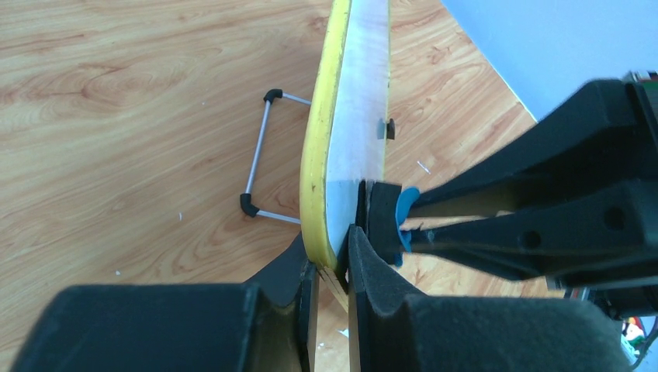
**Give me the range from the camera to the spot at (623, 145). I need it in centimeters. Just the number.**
12

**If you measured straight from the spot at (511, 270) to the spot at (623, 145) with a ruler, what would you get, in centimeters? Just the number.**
8

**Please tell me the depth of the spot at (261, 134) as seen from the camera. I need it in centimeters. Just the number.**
36

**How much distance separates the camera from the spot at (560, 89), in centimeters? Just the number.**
73

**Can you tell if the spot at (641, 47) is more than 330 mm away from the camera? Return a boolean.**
true

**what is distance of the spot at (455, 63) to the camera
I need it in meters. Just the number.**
0.63

